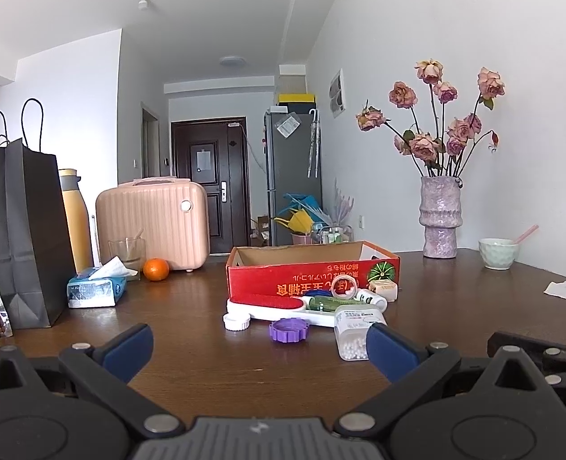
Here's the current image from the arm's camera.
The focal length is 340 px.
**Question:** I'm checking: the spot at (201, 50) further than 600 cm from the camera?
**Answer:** no

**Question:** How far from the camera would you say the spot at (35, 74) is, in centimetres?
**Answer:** 255.4

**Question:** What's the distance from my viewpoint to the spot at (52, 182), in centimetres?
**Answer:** 58.4

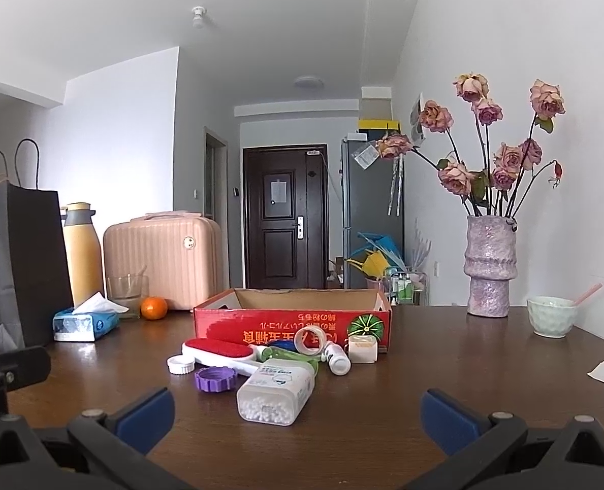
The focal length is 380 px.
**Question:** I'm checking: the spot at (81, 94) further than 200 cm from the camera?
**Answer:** yes

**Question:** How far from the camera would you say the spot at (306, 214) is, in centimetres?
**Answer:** 519.8

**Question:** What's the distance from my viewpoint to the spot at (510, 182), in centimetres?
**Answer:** 72.7

